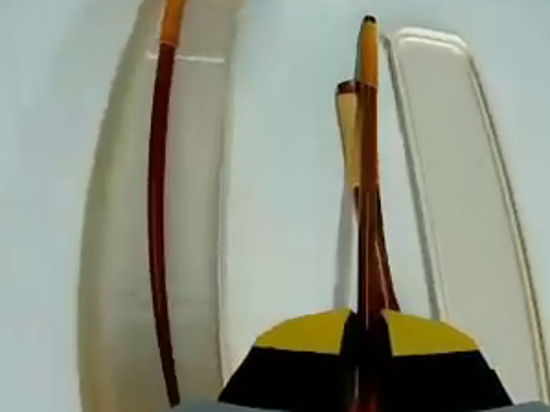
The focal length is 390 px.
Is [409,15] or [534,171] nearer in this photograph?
[534,171]

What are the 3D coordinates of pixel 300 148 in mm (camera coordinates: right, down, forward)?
(11, -26, 170)

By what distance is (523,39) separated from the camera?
0.219 meters

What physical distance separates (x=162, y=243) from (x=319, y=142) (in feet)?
0.266

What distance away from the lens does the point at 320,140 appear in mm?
172

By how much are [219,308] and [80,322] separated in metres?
0.056

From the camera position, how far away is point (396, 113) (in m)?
0.182

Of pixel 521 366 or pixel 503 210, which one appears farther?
pixel 503 210

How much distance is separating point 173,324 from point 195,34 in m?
0.138

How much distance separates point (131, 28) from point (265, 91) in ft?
0.273

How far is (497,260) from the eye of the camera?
0.527ft

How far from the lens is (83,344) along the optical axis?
128mm

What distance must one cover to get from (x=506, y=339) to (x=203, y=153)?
15.8 cm

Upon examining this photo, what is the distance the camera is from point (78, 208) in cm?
15.0

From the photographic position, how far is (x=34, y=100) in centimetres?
16.2

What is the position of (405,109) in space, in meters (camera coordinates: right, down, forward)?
(0.064, -0.048, 0.181)

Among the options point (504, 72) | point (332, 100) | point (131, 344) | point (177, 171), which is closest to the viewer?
point (131, 344)

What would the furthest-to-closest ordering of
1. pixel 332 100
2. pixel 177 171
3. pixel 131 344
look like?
pixel 332 100 → pixel 177 171 → pixel 131 344

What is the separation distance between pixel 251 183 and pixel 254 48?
2.86 inches

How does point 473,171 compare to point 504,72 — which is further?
point 504,72

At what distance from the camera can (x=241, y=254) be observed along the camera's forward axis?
15.2 centimetres

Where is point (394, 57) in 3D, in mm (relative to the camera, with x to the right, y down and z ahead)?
(63, -80, 192)

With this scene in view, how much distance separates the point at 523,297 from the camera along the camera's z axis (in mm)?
155
